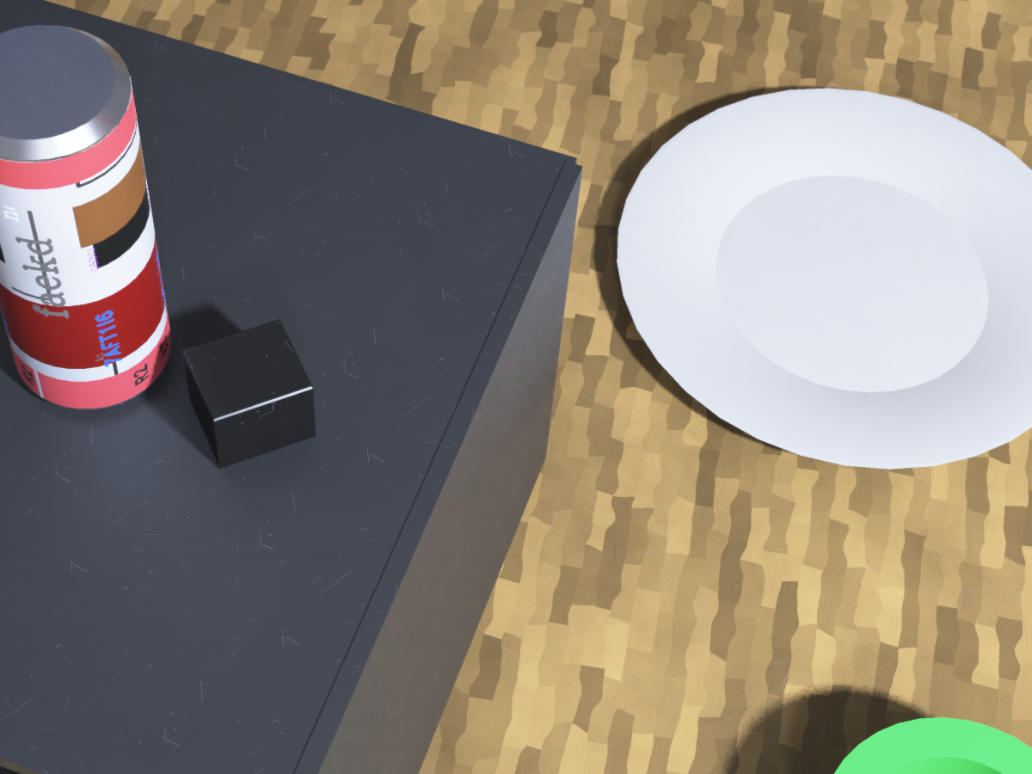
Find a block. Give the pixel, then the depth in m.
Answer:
[250,393], 0.618 m

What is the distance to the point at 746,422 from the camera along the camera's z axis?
886mm

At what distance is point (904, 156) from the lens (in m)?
0.99

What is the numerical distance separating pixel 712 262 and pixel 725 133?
0.261ft

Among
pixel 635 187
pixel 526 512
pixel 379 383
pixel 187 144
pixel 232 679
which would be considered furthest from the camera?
pixel 635 187

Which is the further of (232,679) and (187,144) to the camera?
(187,144)

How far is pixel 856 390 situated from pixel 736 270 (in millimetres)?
88

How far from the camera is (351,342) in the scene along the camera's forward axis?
2.193 feet

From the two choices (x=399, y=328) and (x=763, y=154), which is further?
(x=763, y=154)

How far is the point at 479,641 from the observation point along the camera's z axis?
0.83m

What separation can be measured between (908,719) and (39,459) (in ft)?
1.29

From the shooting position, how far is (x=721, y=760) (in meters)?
0.81

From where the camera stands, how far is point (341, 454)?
0.64 meters

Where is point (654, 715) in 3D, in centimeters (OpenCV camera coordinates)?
(5.9, 14.0, 81.6)

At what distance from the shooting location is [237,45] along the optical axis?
1.03 m

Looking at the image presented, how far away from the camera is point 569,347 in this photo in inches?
36.37

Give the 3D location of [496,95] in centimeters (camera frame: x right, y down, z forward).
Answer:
(-1.0, -15.5, 101.5)

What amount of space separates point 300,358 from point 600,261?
319 millimetres
